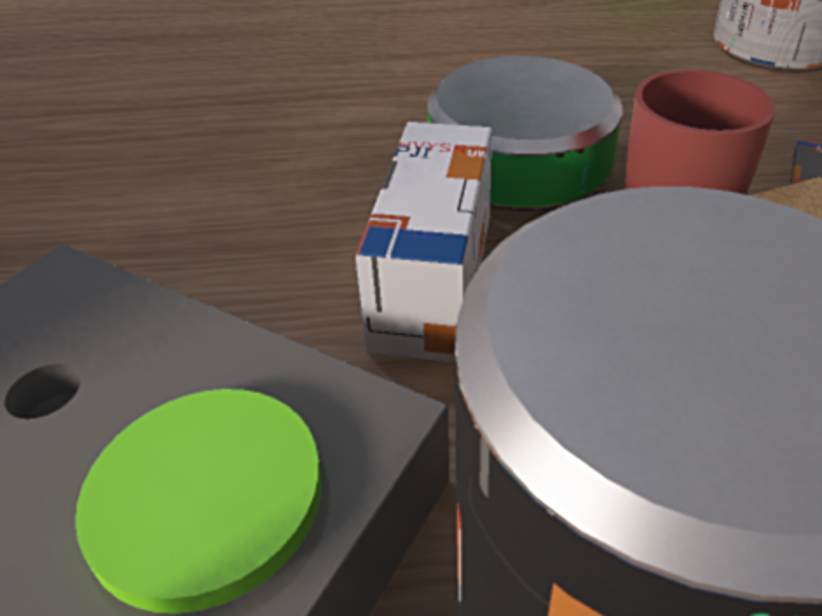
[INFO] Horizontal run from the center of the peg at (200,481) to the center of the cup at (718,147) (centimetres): 21.4
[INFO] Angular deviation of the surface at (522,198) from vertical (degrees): 1
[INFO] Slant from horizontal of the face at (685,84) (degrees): 90
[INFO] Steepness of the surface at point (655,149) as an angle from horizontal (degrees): 89
